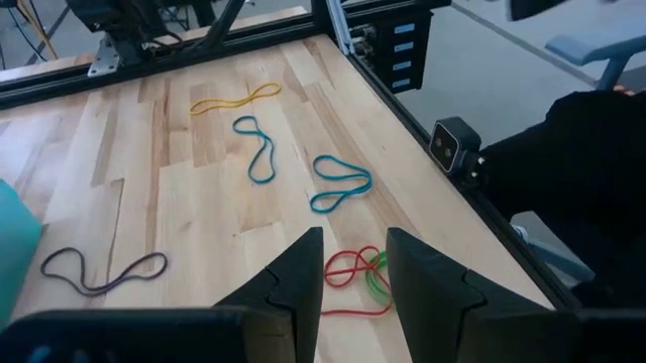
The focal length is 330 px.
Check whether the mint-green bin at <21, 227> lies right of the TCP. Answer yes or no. No.
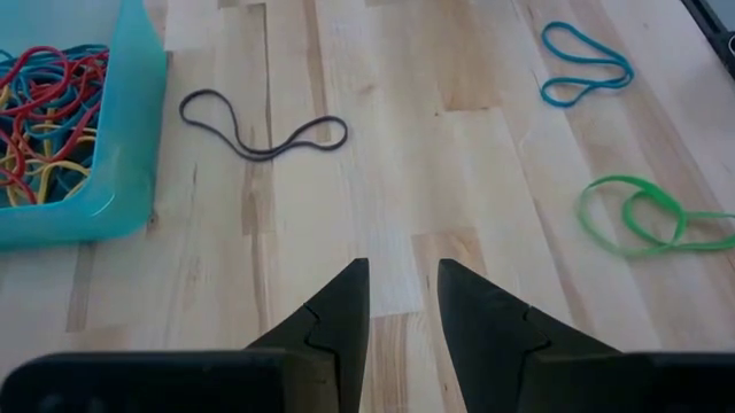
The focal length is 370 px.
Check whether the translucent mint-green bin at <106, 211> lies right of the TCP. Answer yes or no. No.
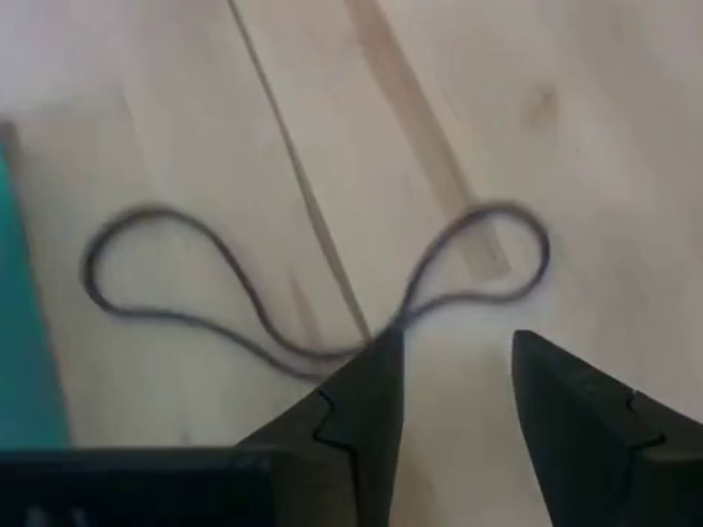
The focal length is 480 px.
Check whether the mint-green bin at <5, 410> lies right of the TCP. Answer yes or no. No.
